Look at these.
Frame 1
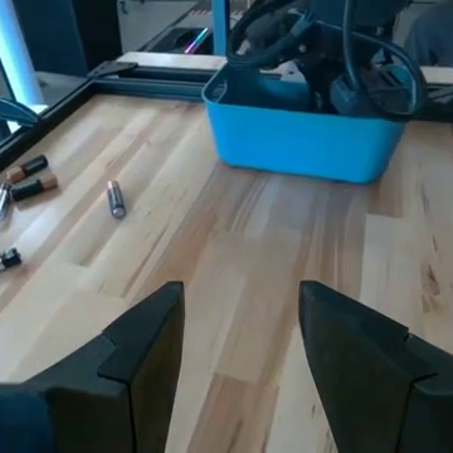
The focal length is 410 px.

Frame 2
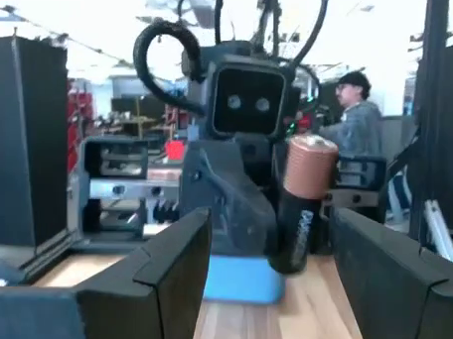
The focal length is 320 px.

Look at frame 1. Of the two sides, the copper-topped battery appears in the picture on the left.
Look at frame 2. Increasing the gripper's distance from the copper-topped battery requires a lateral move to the left.
